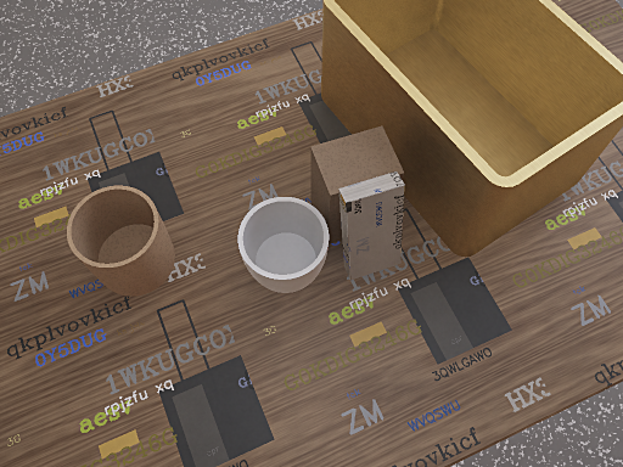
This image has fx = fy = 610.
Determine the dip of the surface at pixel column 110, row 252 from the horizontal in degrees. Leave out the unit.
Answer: 0
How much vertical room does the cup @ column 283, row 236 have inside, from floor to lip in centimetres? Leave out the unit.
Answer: 5.3
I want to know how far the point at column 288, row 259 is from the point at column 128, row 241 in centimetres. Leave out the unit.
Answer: 15.4
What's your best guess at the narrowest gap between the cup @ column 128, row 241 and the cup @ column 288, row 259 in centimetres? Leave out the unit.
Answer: 6.6
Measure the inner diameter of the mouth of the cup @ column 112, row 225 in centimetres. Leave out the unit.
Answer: 6.9
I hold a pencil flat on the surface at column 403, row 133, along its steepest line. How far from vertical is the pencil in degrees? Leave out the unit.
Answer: 0
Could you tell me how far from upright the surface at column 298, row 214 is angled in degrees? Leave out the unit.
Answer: 4
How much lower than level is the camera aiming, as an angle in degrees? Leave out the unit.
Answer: 65
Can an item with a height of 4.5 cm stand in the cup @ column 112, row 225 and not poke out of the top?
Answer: yep
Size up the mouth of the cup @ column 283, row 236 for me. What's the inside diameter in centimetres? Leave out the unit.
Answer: 7.0
